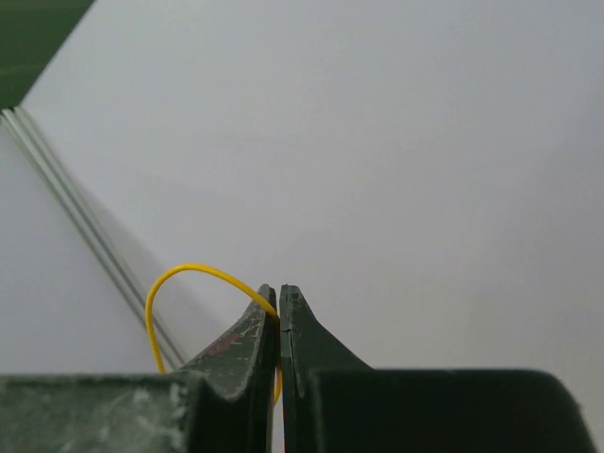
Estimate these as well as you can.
Which is the more distant of the spot at pixel (x=377, y=253) and the spot at pixel (x=116, y=333)? Answer: spot at pixel (x=116, y=333)
distance camera the spot at pixel (x=52, y=320)
Report lengths in centimeters. Answer: 75.6
Hey, which is nearer the camera, the spot at pixel (x=558, y=342) or the spot at pixel (x=110, y=273)? Answer: spot at pixel (x=558, y=342)
Please determine whether the spot at pixel (x=27, y=174) is closer to the camera than the spot at pixel (x=203, y=33). Answer: No
